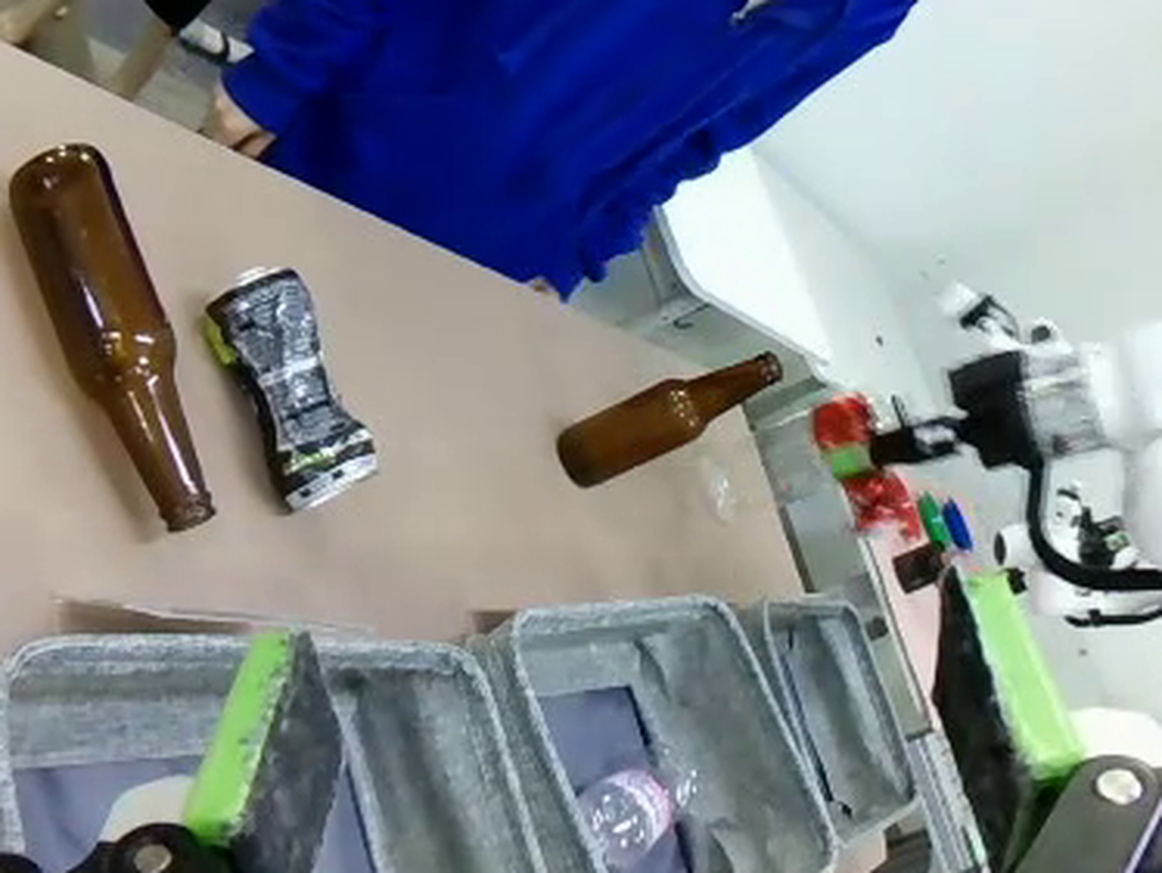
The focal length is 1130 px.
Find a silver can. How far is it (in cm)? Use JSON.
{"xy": [293, 389], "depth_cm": 60.0}
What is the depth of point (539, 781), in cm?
55.0
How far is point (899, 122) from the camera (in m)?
2.715
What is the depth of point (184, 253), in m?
0.629
